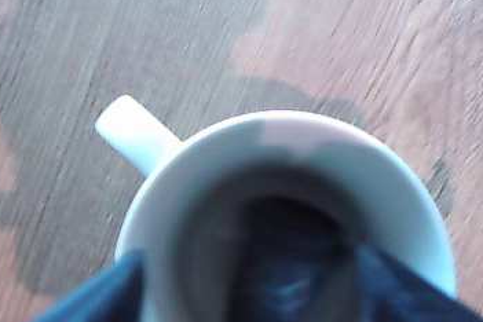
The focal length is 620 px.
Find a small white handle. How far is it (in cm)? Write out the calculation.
Position in the image: (128, 127)
Endpoints: (121, 152), (153, 116)
Span in the image = sqrt((153 - 121)^2 + (152 - 116)^2) = 48 px
Physical span ≈ 1.3 cm
Distance = focal length * physical span / span in the image = 620 * 1.3 / 48 = 16.8 cm
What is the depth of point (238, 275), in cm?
20.5
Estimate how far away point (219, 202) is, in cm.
20.1
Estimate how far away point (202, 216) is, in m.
0.201
